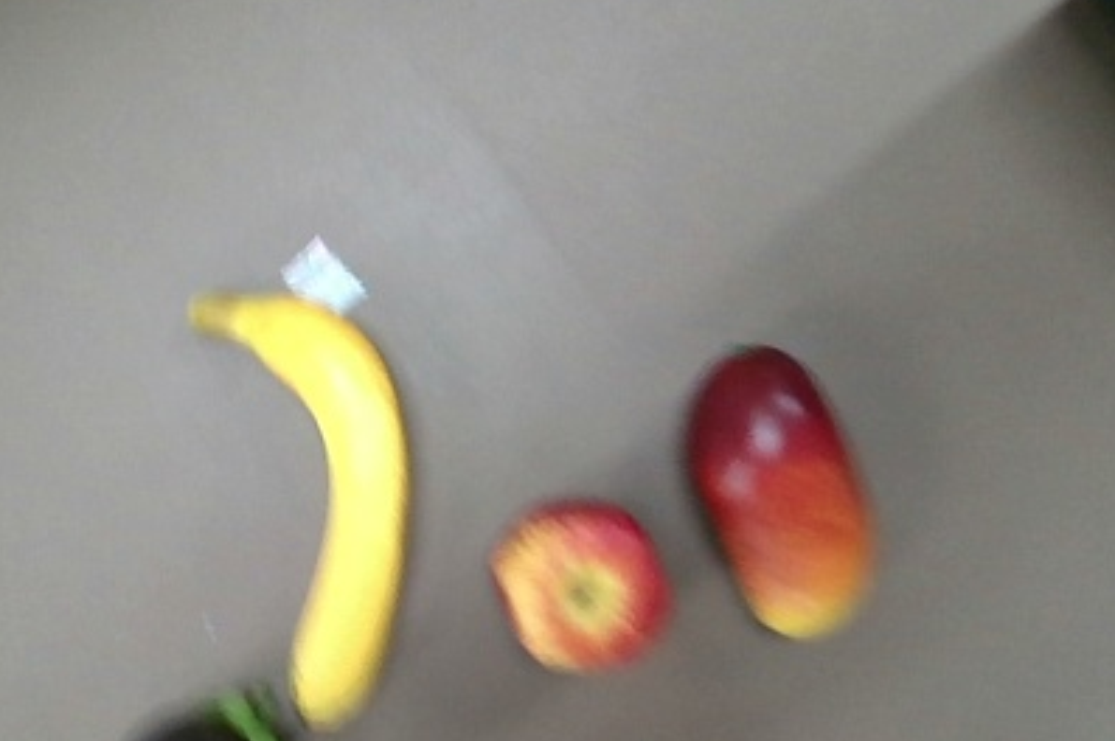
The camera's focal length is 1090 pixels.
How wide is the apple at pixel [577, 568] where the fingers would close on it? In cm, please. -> 6.2 centimetres, roughly.
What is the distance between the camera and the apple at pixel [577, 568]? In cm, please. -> Estimated at 42.7 centimetres.
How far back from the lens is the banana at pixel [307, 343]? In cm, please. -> It's 45.6 centimetres away.
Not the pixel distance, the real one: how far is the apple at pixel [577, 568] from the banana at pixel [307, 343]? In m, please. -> About 0.144 metres.
